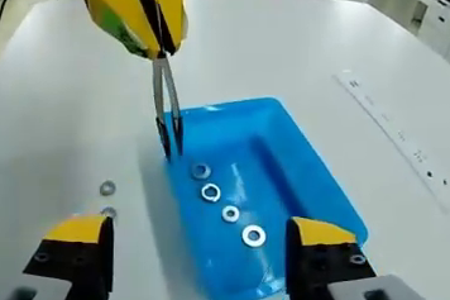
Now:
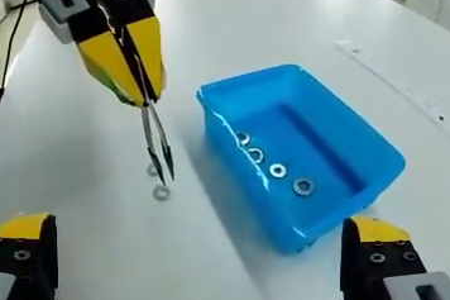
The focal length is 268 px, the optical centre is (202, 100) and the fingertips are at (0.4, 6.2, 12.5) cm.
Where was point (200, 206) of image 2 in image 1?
[141, 238]
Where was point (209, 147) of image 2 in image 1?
[163, 176]
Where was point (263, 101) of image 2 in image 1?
[235, 133]
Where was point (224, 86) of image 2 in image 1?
[197, 114]
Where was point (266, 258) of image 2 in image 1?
out of view
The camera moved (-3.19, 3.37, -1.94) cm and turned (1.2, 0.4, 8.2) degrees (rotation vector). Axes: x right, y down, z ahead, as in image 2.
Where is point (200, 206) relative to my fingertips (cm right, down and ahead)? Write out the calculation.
Same point in image 1: (141, 238)
Lens distortion: too large to triangulate
Estimated depth ≈ 20.9 cm
Right of the camera ≈ -0.2 cm
Down from the camera ≈ 8.8 cm
Offset = (right, down, depth) − fingertips = (-0.2, 8.8, 20.9) − (0.4, 6.2, 12.5) = (-0.6, 2.6, 8.4) cm
Between the fingers? no
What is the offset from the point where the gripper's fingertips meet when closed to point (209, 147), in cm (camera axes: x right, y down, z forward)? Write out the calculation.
Same point in image 1: (163, 176)
Lens distortion: small
Without the rotation = (163, 176) rotated by (-1.2, -0.4, -8.2) degrees = (173, 187)
Shift in y = 187 − 147 = 40 px
Pixels from centre = 187 − 100 = 87 px
Depth = (focal length × move down − pixels from centre × move ahead) ÷ shift = (268 × 3.37 − 87 × (-1.94)) ÷ 40 = (903.16 − (-168.78)) ÷ 40 = 1071.94 ÷ 40 = 26.8 cm
Right of the camera = (x − centre x) × depth ÷ focal length = (209 − 202) × 26.8 ÷ 268 = 0.7 cm
Down from the camera = (y − centre y) × depth ÷ focal length = (147 − 100) × 26.8 ÷ 268 = 4.7 cm
Offset = (right, down, depth) − fingertips = (0.7, 4.7, 26.8) − (0.4, 6.2, 12.5) = (0.3, -1.5, 14.3) cm
Between the fingers? no
